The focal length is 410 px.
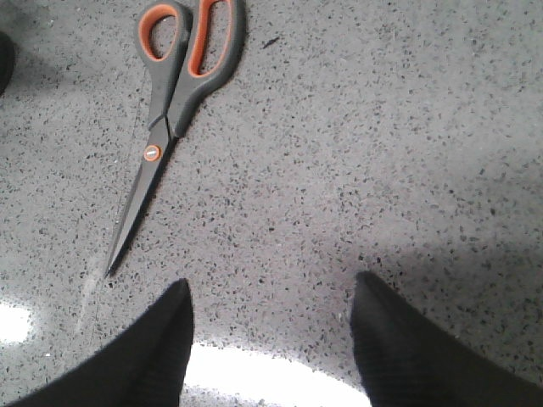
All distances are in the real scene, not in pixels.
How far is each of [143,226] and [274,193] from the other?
0.087 metres

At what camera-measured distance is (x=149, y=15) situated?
0.955 ft

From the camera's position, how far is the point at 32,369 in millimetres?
258

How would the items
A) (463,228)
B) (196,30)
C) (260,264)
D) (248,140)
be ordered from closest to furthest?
1. (463,228)
2. (260,264)
3. (248,140)
4. (196,30)

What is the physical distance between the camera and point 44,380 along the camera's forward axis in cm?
25.4

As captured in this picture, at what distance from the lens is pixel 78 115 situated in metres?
0.298

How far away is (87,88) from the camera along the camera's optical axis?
0.302m

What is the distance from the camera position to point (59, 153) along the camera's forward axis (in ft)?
0.965

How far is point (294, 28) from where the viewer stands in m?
0.265

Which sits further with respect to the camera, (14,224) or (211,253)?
(14,224)

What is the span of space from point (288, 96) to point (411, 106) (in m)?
0.072

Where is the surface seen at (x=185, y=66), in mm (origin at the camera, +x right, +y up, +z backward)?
(-58, 83, -269)

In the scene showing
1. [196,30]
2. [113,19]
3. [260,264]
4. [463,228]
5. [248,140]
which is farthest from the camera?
[113,19]

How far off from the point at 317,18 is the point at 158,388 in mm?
238

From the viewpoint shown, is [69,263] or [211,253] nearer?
[211,253]

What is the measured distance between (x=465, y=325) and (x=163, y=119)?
0.680 ft

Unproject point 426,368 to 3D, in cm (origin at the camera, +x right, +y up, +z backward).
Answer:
(2.5, -2.9, -7.0)

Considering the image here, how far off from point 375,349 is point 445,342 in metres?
0.021

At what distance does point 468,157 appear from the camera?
0.705 ft

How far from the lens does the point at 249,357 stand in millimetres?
222

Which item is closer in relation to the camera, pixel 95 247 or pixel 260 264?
pixel 260 264

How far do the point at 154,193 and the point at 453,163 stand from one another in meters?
0.176

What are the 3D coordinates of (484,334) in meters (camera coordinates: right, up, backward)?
(0.097, -0.065, -0.194)
